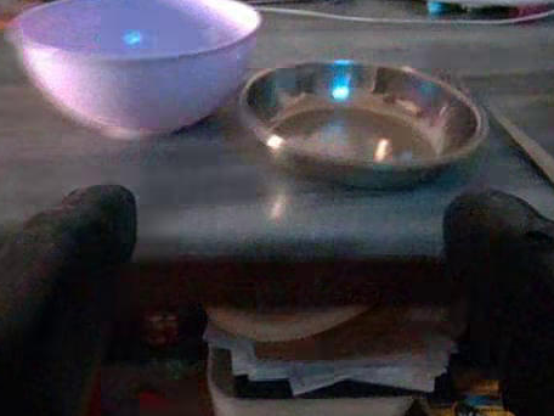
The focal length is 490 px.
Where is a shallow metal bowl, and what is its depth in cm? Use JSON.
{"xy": [360, 124], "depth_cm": 31.7}
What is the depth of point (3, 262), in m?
0.067
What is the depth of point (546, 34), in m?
0.528
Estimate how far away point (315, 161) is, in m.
0.244
